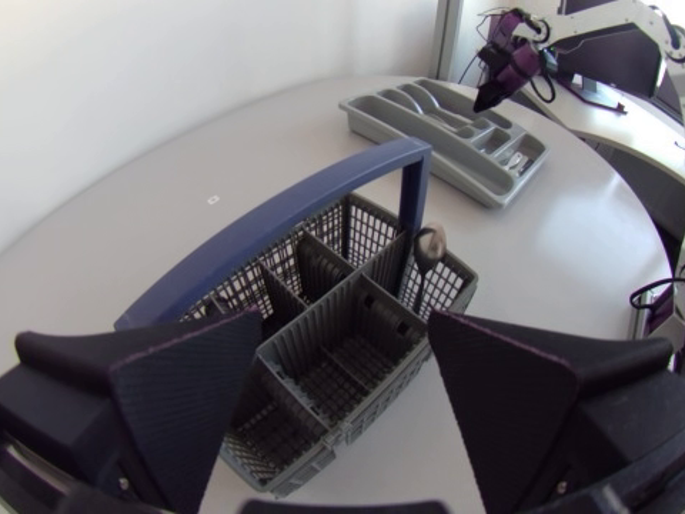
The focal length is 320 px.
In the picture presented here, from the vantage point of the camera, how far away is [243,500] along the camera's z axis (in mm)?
222

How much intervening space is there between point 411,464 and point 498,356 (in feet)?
0.832

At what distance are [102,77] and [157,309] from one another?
597 millimetres

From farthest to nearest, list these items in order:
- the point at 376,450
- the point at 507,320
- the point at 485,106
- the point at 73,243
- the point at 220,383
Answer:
the point at 485,106 > the point at 73,243 > the point at 507,320 > the point at 376,450 > the point at 220,383

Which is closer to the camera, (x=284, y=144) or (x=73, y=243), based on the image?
(x=73, y=243)

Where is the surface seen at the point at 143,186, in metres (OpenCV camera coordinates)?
(-0.362, -0.122, 0.498)

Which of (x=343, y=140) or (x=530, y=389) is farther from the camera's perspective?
(x=343, y=140)

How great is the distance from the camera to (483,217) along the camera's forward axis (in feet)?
1.482

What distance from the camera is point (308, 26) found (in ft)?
2.249

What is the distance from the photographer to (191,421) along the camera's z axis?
0.066 m

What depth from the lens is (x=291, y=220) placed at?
5.46 inches

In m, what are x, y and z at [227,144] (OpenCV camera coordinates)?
(-0.225, -0.216, 0.576)

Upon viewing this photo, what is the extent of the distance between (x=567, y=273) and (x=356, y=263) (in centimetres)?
30.9

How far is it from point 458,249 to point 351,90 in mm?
550

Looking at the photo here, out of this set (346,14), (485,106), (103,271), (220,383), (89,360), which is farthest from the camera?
(346,14)

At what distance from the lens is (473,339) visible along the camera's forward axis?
0.247 feet

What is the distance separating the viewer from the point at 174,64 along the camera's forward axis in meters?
0.513

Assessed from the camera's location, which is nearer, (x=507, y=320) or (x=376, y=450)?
(x=376, y=450)

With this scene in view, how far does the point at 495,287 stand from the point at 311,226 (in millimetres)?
245

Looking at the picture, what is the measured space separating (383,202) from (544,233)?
26.2 centimetres

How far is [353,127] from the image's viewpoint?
588 millimetres

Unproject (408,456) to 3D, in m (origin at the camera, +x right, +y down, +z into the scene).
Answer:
(0.060, 0.185, 0.254)

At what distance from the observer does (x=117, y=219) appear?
44.5cm
